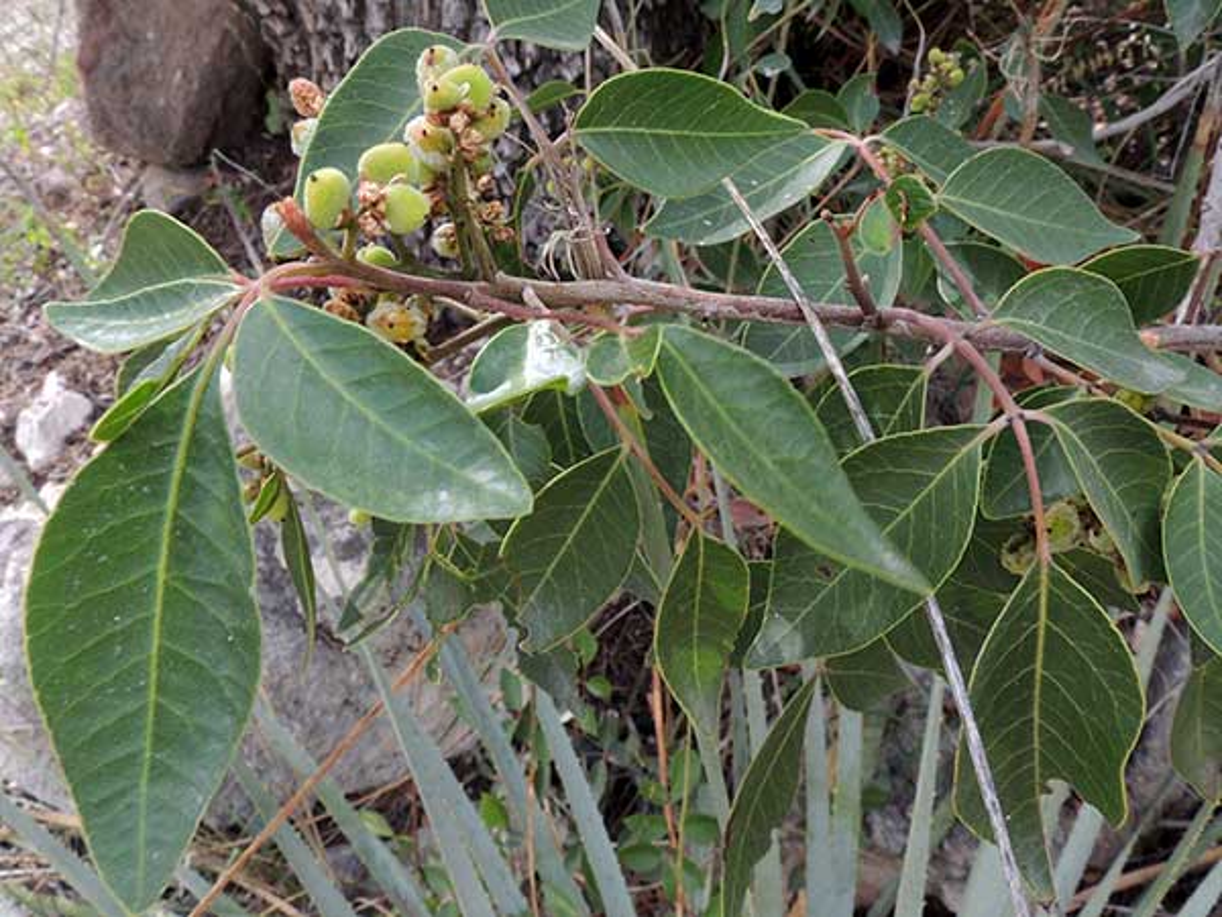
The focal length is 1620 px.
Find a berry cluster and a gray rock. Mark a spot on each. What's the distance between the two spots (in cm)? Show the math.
Berry cluster: at (412, 186), depth ~ 23.1 cm
Gray rock: at (49, 422), depth ~ 76.4 cm
Difference in the image plane ~ 23.7 cm
Depth difference = 76.4 - 23.1 = 53.3 cm
Straight-line distance = sqrt(difference in the image plane**2 + depth difference**2) = sqrt(23.7**2 + 53.3**2) = 58.3 cm
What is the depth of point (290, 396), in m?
0.20
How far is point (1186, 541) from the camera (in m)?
0.24
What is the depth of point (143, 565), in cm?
19.7
